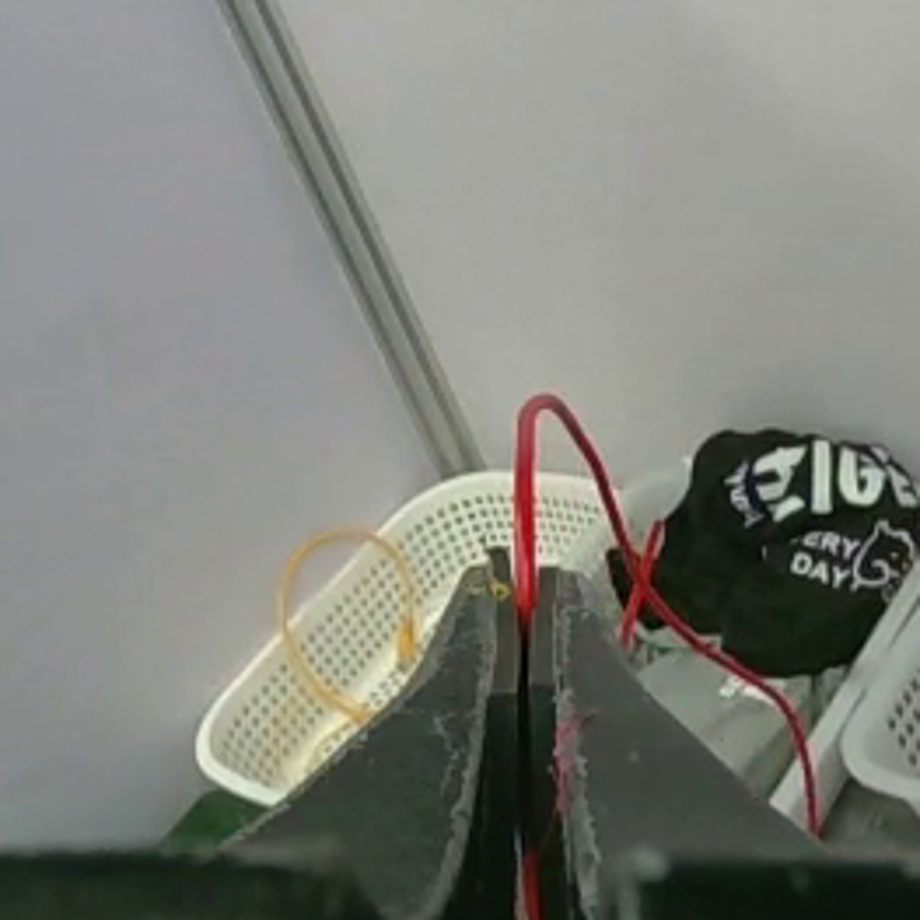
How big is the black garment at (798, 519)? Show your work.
Actual span ≈ 14.9 cm
Opposite edges: (732, 653), (837, 443)
Span in the image = √((837 − 732)² + (653 − 443)²) = 235 px
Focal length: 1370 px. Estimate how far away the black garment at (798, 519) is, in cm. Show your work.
Distance = focal length × actual span ÷ span in the image = 1370 × 14.9 ÷ 235 = 86.9 cm
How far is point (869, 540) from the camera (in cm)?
85.4
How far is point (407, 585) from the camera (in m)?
1.166
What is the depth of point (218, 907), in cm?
3.4
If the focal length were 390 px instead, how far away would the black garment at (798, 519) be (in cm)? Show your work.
Distance = focal length × actual span ÷ span in the image = 390 × 14.9 ÷ 235 = 24.7 cm
